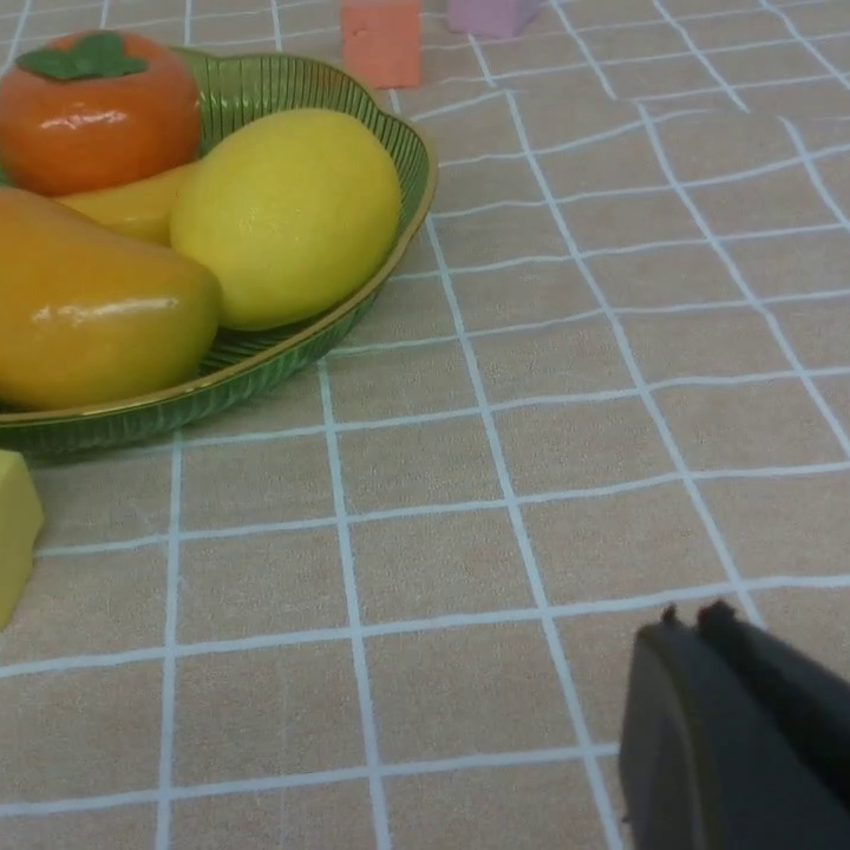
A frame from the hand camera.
(1) 0.2 metres wide hole, the lemon at 289,198 pass or not
(Y/N)
Solution: Y
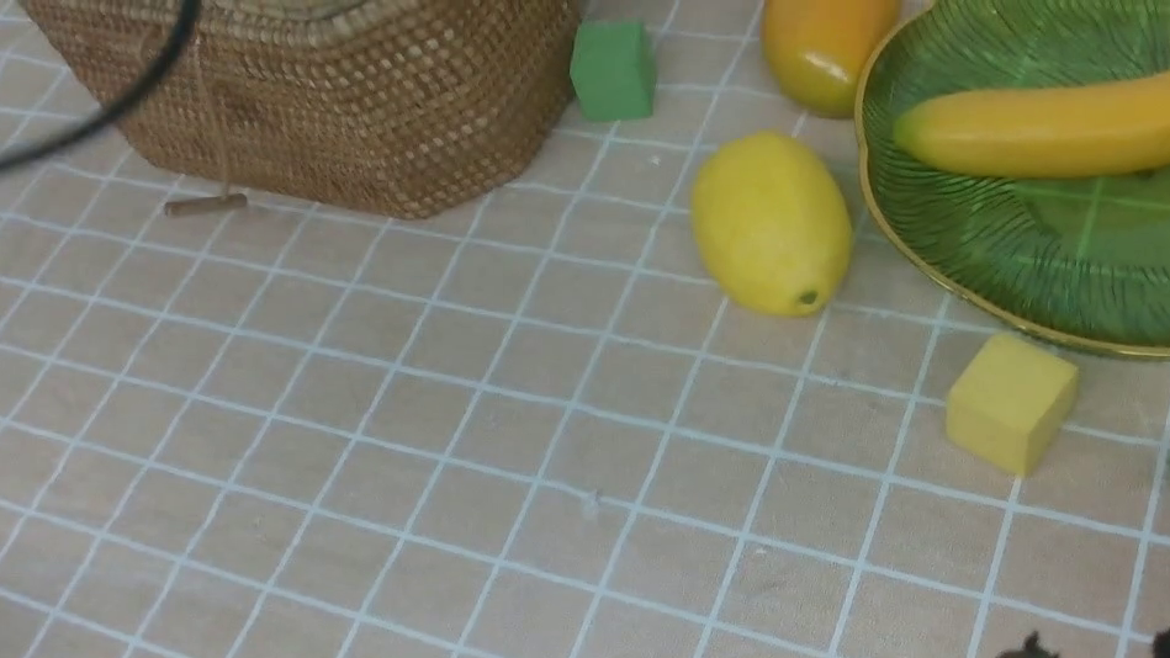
(2) 0.085 metres wide hole, the yellow cube at 1011,396 pass or not
(Y/N)
Solution: Y
